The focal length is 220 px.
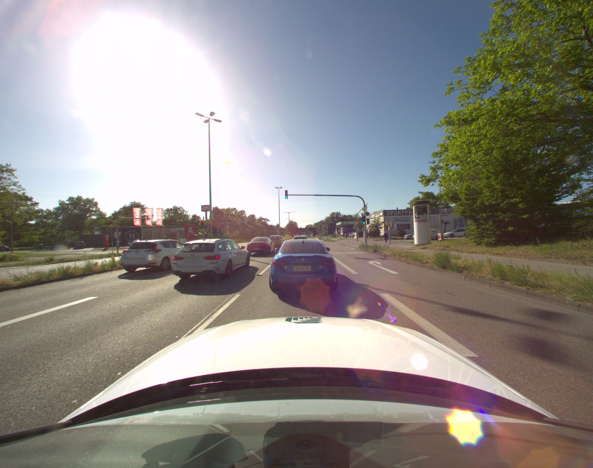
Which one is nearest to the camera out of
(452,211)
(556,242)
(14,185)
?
(556,242)

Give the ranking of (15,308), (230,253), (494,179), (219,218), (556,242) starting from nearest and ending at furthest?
(15,308), (230,253), (556,242), (494,179), (219,218)

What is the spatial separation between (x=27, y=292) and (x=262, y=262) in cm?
855

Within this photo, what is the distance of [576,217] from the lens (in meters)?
10.7

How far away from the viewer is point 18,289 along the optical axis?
697 centimetres

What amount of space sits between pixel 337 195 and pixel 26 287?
20.6 meters

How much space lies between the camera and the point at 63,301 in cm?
550

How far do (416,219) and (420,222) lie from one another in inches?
19.4

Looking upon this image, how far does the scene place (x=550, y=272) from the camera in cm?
623

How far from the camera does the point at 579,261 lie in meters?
7.87

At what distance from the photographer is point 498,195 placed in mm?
11556

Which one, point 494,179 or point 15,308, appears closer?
point 15,308

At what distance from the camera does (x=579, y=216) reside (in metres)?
10.7

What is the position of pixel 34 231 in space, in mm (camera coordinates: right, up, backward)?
(-78814, 439, -65774)

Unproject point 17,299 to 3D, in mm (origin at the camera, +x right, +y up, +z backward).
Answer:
(-7341, -1709, -5763)

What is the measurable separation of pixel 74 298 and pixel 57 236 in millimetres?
105202

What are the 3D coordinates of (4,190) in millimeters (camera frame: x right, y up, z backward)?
(-26714, 3781, -19979)

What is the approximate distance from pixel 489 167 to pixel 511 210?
246 cm

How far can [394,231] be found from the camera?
52.6 metres

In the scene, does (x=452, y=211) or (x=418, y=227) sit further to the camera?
(x=418, y=227)

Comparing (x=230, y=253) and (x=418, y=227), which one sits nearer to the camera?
(x=230, y=253)

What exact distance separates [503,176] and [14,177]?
3718 centimetres

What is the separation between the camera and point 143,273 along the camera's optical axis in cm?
958
